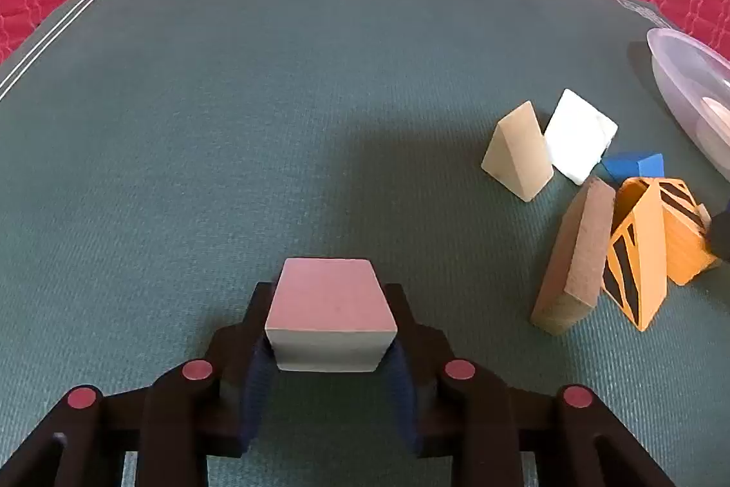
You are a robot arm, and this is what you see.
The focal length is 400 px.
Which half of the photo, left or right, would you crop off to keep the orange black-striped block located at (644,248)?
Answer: left
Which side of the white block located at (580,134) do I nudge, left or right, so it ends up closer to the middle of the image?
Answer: right
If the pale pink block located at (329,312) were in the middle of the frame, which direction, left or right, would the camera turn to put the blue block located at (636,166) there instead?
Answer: right
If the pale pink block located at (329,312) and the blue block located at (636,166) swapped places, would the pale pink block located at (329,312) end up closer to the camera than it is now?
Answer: no
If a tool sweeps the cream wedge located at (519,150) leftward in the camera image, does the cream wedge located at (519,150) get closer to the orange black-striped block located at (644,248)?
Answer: no
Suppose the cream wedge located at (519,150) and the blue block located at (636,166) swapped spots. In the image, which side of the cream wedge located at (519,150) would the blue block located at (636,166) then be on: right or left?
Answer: left
